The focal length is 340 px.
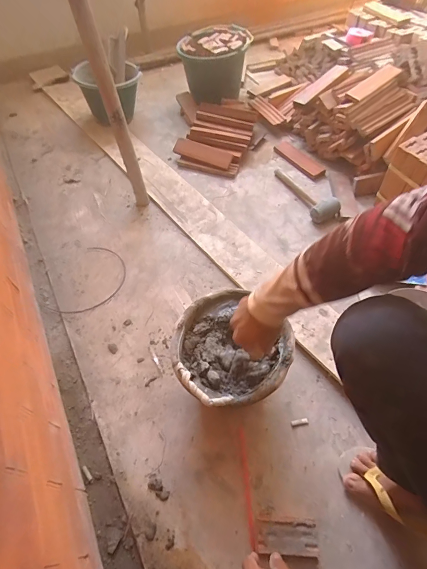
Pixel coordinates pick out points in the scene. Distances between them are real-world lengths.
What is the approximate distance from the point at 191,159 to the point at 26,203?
606mm

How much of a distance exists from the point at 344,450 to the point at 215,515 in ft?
0.977

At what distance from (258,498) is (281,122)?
1343 mm

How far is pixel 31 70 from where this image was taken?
1.720 meters

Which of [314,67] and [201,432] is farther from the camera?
[314,67]

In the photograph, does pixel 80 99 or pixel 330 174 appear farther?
pixel 80 99

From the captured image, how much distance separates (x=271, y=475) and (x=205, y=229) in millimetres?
720

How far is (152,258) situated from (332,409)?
644 millimetres

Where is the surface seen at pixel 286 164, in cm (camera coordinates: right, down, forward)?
(27.5, -45.0, 128.7)

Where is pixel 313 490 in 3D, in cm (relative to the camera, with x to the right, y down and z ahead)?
(20.0, 41.2, 66.6)

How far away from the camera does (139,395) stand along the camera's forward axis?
2.618 feet

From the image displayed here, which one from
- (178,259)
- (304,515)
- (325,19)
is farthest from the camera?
(325,19)

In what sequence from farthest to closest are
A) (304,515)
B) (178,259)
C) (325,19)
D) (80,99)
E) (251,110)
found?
(325,19)
(80,99)
(251,110)
(178,259)
(304,515)

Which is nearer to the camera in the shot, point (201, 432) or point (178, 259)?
point (201, 432)

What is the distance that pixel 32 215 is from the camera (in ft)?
3.810

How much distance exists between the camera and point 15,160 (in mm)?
1325

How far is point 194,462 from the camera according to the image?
2.330 feet

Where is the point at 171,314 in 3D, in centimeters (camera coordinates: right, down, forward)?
(-11.5, 8.2, 92.2)

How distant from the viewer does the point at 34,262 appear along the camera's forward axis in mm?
1041

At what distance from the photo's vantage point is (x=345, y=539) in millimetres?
617

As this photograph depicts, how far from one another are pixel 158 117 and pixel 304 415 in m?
1.373

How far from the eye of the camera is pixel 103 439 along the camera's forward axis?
2.432 ft

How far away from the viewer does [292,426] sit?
2.452ft
